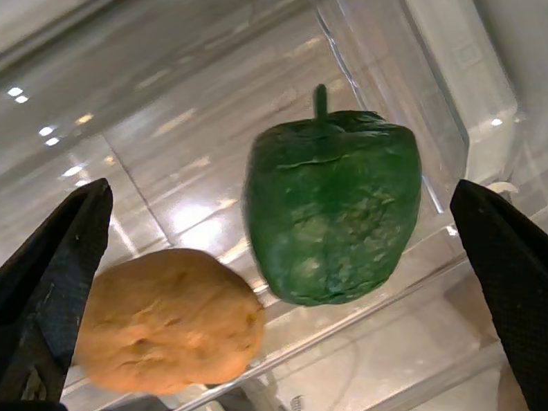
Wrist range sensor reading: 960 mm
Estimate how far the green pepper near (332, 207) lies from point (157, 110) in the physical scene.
That's roughly 15.6 cm.
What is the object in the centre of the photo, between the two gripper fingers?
A green bell pepper
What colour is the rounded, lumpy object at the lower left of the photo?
Orange-brown
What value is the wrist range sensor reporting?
The wrist range sensor is reporting 960 mm.
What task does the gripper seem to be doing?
It seems to be picking up or putting down a vegetable in a clear container or on a clear shelf.
